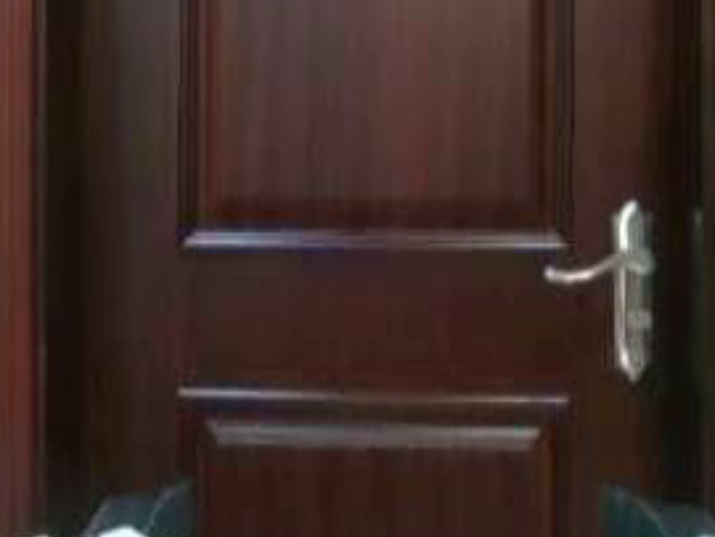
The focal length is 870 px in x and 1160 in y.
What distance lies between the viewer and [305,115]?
99.3 cm

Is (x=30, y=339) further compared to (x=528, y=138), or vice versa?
(x=528, y=138)

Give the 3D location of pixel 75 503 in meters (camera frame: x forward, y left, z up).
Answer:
(0.982, 0.320, -0.200)

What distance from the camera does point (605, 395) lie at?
976mm

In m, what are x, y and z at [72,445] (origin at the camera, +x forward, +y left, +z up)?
(0.980, 0.322, -0.150)

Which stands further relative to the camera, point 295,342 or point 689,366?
point 295,342

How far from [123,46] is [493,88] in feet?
1.43

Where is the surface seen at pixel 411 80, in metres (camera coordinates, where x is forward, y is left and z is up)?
(0.986, -0.064, 0.164)

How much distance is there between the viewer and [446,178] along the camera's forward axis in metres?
0.98

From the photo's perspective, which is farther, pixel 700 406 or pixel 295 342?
pixel 295 342

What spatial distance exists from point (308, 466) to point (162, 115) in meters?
0.35

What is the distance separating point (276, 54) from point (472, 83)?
22.9 cm

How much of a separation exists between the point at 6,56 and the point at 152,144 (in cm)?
17.8

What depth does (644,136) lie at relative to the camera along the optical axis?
3.179 feet

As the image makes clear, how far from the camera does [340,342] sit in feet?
3.26

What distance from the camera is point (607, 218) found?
0.97 m

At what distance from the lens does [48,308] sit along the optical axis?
92.1cm

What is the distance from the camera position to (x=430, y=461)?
3.248 feet

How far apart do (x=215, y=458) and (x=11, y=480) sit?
0.729 ft

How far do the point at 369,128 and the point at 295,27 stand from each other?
0.407 feet

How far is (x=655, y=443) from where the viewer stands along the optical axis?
38.30 inches
